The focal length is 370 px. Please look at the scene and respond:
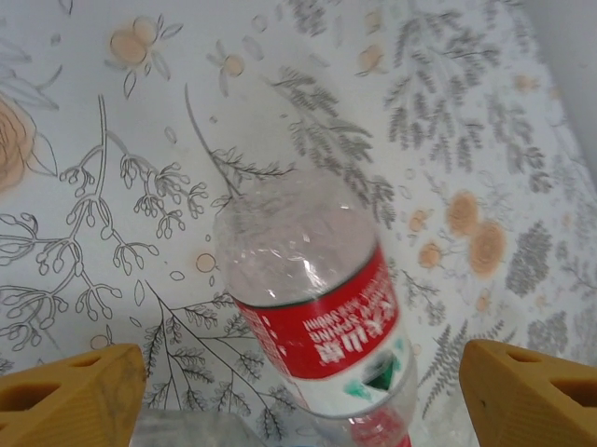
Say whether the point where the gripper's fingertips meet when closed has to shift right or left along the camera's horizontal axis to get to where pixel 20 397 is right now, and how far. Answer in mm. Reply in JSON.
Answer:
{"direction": "left", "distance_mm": 56}

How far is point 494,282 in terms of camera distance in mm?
277

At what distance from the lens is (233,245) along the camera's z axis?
127 millimetres

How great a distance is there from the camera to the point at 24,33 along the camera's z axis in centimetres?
12.7

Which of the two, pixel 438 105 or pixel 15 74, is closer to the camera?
pixel 15 74

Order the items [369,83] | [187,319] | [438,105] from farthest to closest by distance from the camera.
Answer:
[438,105], [369,83], [187,319]

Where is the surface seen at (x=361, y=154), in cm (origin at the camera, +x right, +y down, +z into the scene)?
(3.7, -3.8, 20.1)

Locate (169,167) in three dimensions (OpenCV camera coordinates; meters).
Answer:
(-0.053, -0.024, 0.156)

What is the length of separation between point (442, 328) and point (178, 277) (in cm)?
18.8

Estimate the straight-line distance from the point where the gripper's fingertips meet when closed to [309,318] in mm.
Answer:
29

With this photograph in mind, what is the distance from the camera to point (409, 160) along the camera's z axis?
21.7 centimetres

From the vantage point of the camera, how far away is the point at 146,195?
0.154 metres

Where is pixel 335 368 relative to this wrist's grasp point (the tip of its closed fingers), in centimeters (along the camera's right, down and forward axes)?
(1.3, 1.8, 4.1)

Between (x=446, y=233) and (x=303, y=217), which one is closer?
(x=303, y=217)

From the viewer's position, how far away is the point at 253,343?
189 millimetres

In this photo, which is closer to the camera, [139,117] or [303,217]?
[303,217]

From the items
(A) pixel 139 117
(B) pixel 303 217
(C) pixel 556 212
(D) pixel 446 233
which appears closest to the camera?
(B) pixel 303 217

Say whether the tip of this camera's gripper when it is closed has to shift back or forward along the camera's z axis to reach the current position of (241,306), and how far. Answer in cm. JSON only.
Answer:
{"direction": "forward", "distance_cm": 4.0}

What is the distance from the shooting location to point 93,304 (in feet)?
0.496

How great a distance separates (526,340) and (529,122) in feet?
0.600

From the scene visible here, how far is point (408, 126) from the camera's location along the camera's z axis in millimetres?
213

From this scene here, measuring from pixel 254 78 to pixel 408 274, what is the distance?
0.489ft

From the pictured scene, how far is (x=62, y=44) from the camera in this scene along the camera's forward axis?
13.2 centimetres

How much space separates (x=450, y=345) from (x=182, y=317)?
0.641 feet

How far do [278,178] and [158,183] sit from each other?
2.21 inches

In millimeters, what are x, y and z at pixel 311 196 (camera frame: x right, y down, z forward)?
(6, -10, 129)

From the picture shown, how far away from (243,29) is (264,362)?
0.163 m
